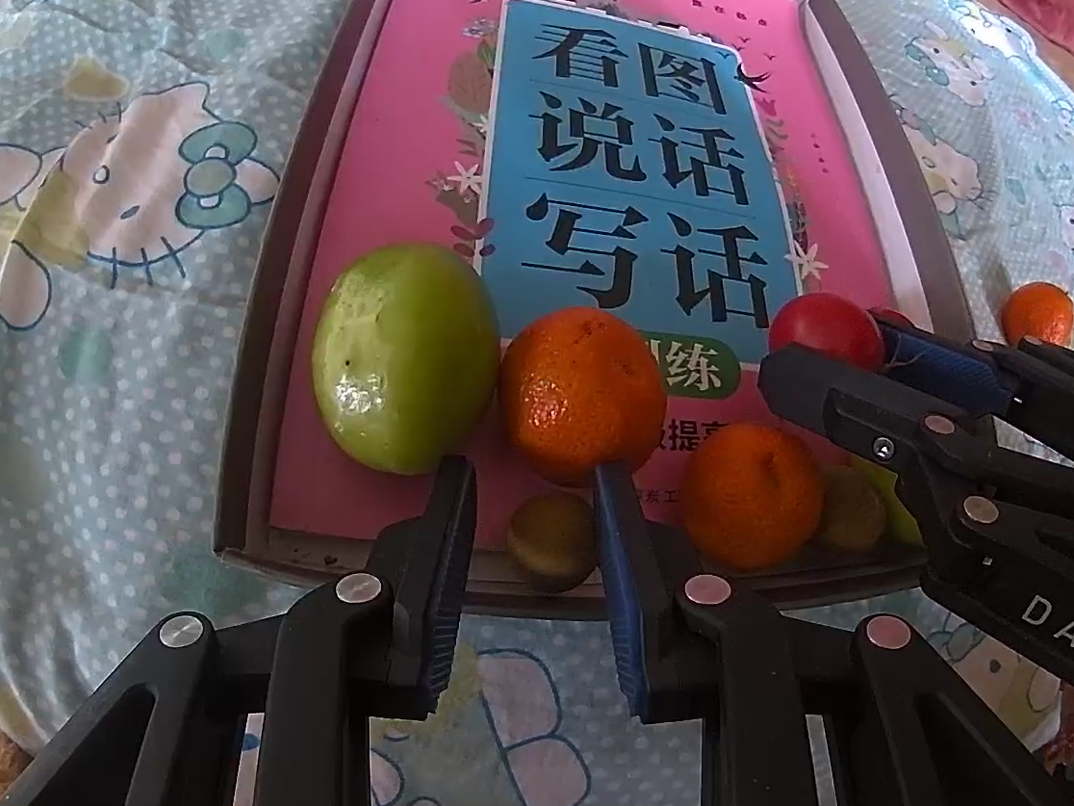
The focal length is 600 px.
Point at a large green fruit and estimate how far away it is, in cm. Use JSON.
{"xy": [405, 343], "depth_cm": 11.7}
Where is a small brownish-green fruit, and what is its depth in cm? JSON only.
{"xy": [549, 543], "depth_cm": 12.2}
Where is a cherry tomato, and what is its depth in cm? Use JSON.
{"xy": [822, 321], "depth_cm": 14.2}
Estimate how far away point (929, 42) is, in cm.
36.4
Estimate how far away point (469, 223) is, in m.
0.178
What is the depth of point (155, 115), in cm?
17.3
